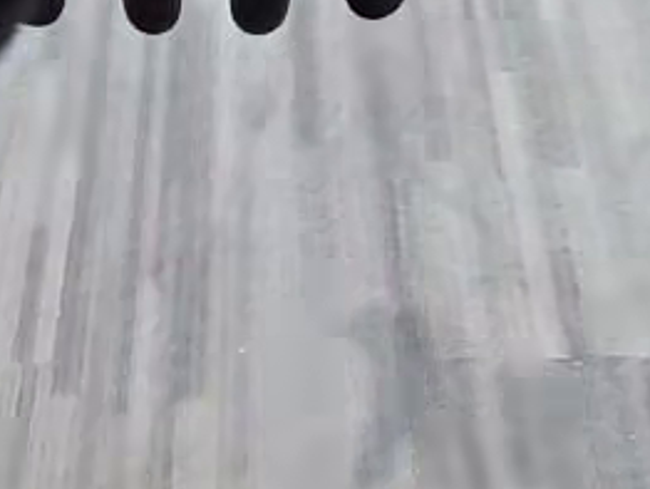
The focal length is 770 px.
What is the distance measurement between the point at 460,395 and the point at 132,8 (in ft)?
1.379

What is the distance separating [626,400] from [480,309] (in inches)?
4.24

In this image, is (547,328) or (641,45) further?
(641,45)

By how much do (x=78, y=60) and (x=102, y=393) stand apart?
30.9 centimetres

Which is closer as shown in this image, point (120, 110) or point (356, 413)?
point (356, 413)

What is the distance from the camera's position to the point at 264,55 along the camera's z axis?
67.7 cm

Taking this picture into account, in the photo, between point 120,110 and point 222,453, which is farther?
point 120,110

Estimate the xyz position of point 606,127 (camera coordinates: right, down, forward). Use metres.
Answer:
(0.222, -0.094, 0.640)

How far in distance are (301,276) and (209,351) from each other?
8.7cm

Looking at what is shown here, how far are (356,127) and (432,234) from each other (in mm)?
113

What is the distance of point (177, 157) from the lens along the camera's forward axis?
63.2cm

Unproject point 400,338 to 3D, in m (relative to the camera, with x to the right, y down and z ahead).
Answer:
(0.052, 0.066, 0.563)

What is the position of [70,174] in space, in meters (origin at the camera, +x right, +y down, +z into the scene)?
(-0.211, -0.057, 0.624)

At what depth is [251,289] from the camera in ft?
1.900

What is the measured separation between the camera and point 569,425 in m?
0.540

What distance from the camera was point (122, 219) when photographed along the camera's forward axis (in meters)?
0.605

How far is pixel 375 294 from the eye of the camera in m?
0.578

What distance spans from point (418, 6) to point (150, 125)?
0.869 feet

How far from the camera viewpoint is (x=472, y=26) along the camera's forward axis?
68.9 cm

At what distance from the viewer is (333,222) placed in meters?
0.603

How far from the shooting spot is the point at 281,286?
1.903ft
